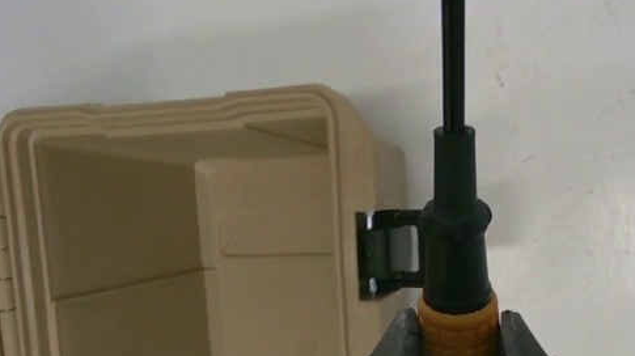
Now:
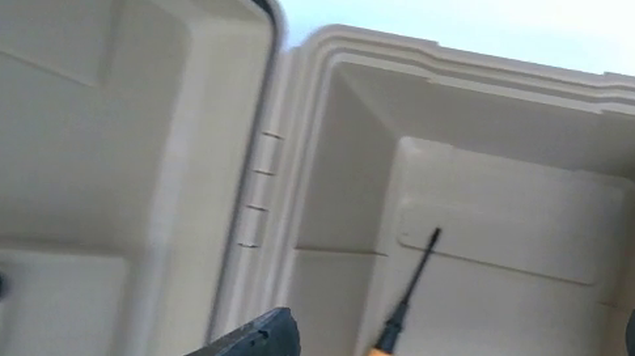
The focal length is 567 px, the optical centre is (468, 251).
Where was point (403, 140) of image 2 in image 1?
[197, 165]
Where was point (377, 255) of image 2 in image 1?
[205, 270]
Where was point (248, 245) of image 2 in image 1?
[6, 309]
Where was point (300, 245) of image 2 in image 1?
[58, 296]
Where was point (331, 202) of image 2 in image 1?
[94, 249]
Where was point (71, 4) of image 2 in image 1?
out of view
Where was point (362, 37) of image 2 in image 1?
[38, 115]
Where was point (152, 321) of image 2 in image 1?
out of view
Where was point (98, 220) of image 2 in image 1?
out of view
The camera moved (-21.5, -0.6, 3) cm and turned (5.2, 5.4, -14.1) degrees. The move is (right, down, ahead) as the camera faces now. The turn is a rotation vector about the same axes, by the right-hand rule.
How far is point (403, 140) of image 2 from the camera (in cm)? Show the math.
Same point in image 1: (197, 165)
Lens distortion: small
Corrected for the turn = (197, 165) rotated by (-5.2, -5.4, 14.1) degrees = (158, 142)
Parallax in x = 158 − 403 = -245 px
Pixels from centre = 158 − 468 = -310 px
Depth = (focal length × move right − pixels from centre × move ahead) / parallax = (567 × (-21.5) − (-310) × 3) / (-245) = (-12190.5 − (-930)) / (-245) = -11260.5 / (-245) = 46.0 cm
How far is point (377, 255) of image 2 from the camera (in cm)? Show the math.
Same point in image 1: (205, 270)
Lens distortion: small
Corrected for the turn = (205, 270) rotated by (-5.2, -5.4, 14.1) degrees = (134, 248)
Parallax in x = 134 − 377 = -243 px
Pixels from centre = 134 − 468 = -334 px
Depth = (focal length × move right − pixels from centre × move ahead) / parallax = (567 × (-21.5) − (-334) × 3) / (-243) = (-12190.5 − (-1002)) / (-243) = -11188.5 / (-243) = 46.0 cm
